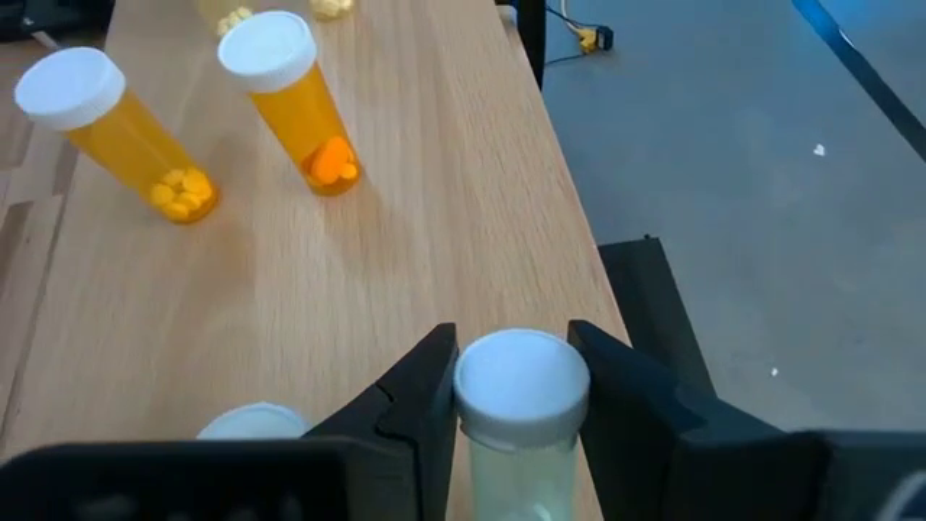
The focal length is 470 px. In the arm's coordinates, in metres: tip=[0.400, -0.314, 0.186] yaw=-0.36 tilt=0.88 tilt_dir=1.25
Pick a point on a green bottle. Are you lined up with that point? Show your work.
Green bottle: at (523, 398)
Where the gripper would land if lowered straight down: (517, 340)
Error right in the picture: about 0.000 m
Error up in the picture: about -0.018 m
Picture right, in the arm's axes = (cos(yaw), sin(yaw)) = (cos(-0.36), sin(-0.36)) = (0.936, -0.352)
Picture up, in the arm's axes = (-sin(yaw), cos(yaw)) = (0.352, 0.936)
Move = error right * picture right + error up * picture up = 0.000 * (0.936, -0.352) + (-0.018) * (0.352, 0.936) = (-0.006, -0.017) m
Target = tip + move = (0.400, -0.314) + (-0.006, -0.017) = (0.394, -0.331) m
Distance to move = sqrt((-0.006)^2 + (-0.017)^2) = 0.018 m
Lined up (within 0.02 m)? 0.018 < 0.02, so yes
